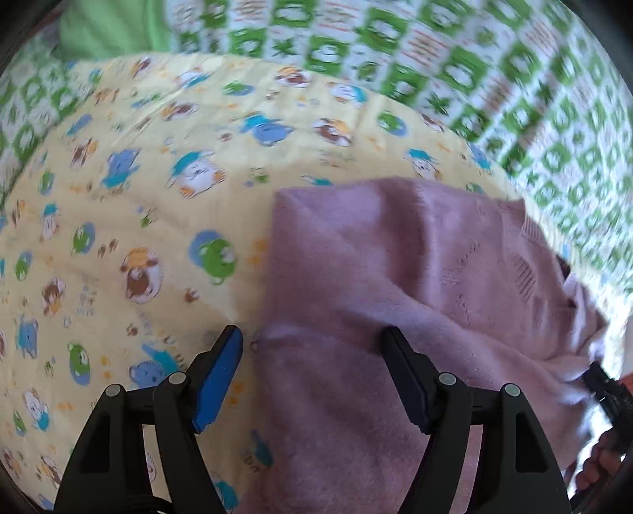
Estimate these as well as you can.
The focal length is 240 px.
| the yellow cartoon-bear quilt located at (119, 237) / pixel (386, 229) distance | 6.4 inches |
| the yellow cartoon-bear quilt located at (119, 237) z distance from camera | 4.6 inches |
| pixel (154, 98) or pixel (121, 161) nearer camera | pixel (121, 161) |
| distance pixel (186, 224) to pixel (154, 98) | 5.7 inches |
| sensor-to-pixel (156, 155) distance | 5.2 inches |
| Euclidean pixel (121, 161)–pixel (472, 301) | 10.4 inches |
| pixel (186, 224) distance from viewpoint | 5.0 inches |
